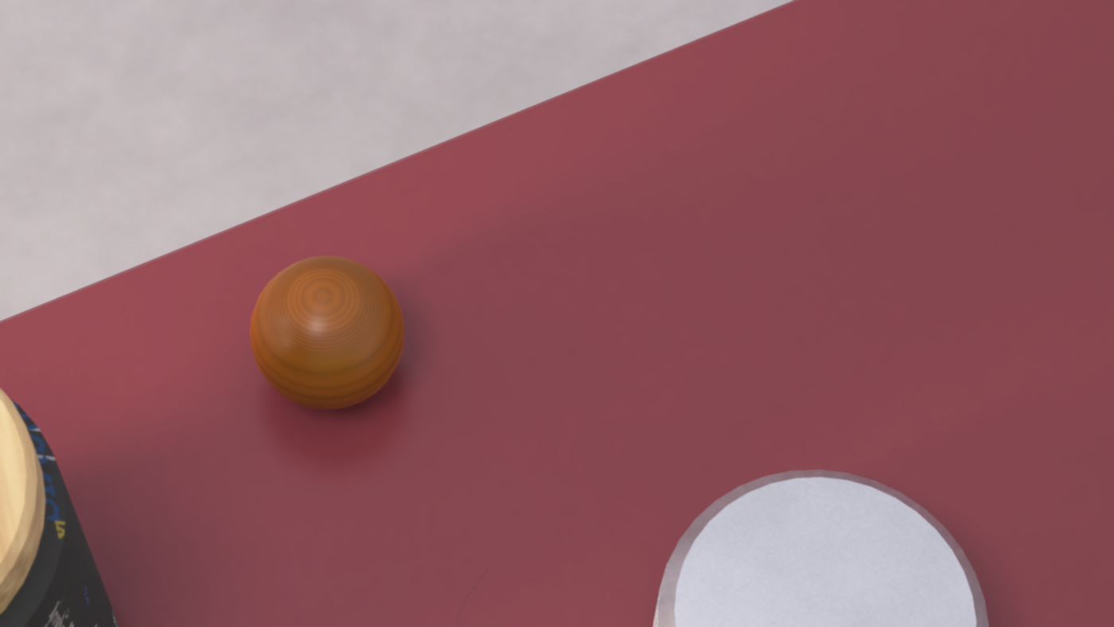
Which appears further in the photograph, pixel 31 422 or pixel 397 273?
pixel 397 273

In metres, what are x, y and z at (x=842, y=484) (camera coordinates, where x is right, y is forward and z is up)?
(0.075, 0.610, -0.045)

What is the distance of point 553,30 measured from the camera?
5.166 feet

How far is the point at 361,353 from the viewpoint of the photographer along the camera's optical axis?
0.625 metres

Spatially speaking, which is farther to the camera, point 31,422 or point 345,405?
point 345,405

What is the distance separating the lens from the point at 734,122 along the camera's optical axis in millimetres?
704

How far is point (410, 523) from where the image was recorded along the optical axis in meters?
0.639

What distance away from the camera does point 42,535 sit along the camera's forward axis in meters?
0.522

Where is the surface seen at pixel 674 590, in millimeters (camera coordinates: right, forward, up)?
(30, 595, -71)

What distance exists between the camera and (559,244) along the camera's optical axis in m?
0.683

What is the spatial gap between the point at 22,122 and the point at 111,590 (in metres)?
0.951

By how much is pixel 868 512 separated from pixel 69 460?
0.721 ft

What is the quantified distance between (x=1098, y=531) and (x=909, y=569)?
0.074 meters

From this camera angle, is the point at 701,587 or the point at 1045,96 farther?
the point at 1045,96

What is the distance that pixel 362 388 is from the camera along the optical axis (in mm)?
632

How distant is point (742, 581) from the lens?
0.597 m

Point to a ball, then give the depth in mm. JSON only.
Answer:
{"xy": [327, 332], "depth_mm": 621}

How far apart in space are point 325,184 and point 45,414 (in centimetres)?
86.7
